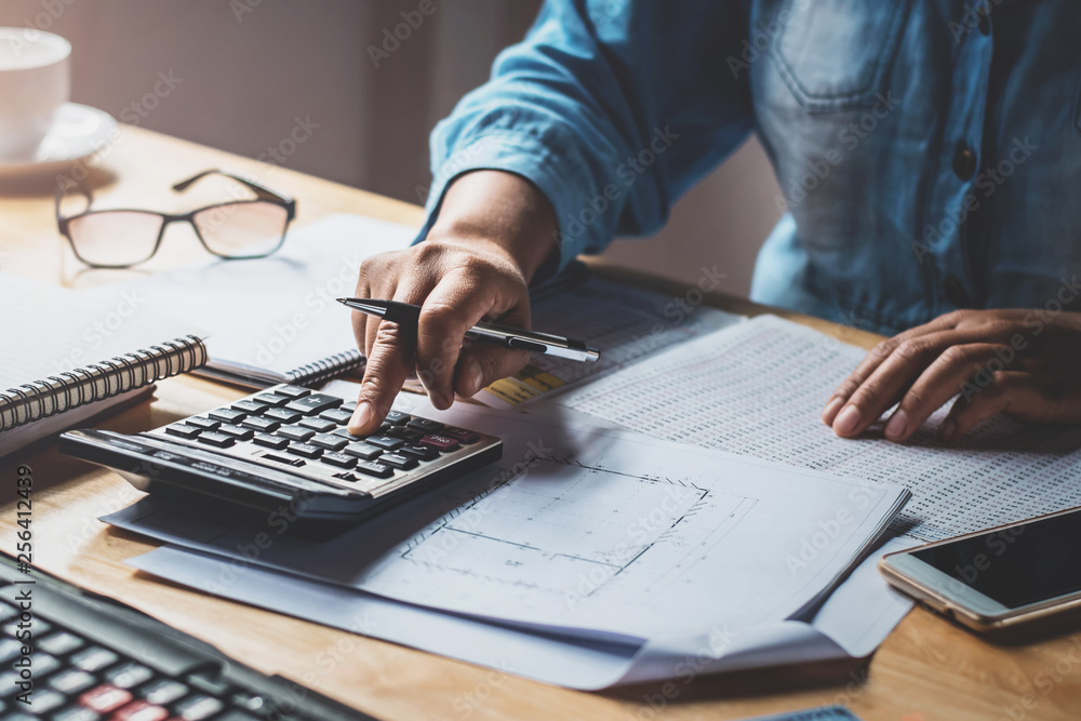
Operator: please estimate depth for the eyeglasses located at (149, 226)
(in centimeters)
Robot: Around 87.8 centimeters
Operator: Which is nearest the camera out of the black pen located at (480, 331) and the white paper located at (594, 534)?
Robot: The white paper
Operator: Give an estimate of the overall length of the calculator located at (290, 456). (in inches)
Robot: Around 6.8 inches
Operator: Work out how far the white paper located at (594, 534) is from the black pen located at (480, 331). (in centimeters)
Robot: Around 14.6 centimeters
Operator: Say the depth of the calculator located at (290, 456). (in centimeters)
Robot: Around 60.3 centimeters
